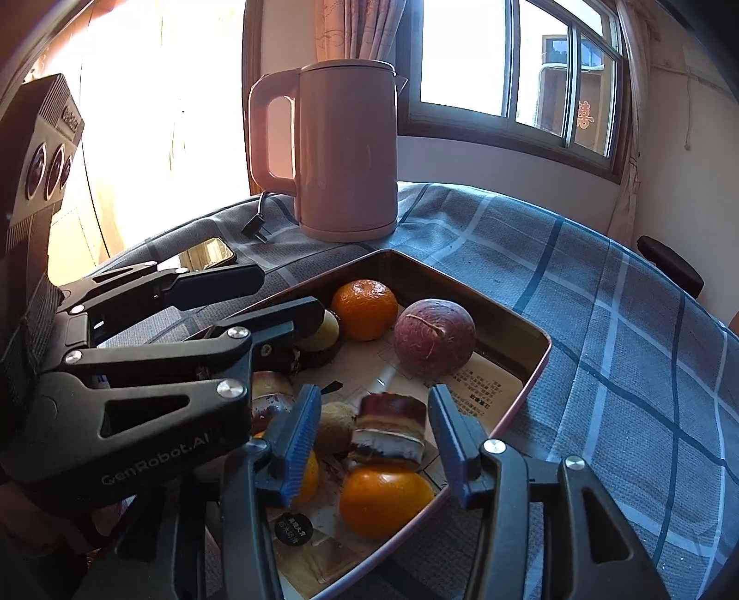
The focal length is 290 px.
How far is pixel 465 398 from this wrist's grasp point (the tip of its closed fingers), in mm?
73

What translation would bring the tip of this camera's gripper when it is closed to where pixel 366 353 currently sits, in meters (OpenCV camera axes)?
(-0.005, -0.012, 0.070)

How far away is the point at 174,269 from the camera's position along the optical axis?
0.121 metres

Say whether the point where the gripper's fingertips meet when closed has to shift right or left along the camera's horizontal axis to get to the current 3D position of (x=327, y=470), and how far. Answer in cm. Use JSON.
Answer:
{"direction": "left", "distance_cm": 2.5}

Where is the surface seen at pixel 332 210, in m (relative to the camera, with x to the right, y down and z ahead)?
(-0.049, -0.130, 0.324)

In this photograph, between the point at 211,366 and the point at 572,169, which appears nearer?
the point at 211,366

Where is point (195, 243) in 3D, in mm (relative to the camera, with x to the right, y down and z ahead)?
(-239, -101, 318)

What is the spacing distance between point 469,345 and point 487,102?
141.3 cm

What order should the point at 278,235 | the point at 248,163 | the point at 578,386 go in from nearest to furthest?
1. the point at 578,386
2. the point at 278,235
3. the point at 248,163

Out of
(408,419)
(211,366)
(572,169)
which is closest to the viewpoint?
(211,366)

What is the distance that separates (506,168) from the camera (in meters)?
1.122

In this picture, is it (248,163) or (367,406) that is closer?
(367,406)

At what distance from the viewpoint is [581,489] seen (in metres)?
0.052

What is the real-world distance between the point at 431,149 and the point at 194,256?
103.1cm

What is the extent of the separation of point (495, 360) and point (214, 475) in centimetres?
18.6

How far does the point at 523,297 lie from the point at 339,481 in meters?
0.235

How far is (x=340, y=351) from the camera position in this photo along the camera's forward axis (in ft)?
0.651

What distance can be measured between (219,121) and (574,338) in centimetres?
217.7

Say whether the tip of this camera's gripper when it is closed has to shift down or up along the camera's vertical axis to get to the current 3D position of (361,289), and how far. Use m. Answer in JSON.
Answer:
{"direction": "up", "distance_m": 0.056}

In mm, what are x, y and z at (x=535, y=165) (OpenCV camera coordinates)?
(845, -797, 1141)

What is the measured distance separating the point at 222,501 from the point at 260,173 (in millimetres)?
355

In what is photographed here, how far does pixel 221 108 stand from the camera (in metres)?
1.313

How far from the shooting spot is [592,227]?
1.529 meters

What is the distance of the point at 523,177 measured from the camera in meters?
1.173

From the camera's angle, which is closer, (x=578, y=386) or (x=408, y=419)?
(x=408, y=419)

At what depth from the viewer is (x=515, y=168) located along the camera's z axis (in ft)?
3.714

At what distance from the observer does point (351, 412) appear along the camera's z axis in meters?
0.145
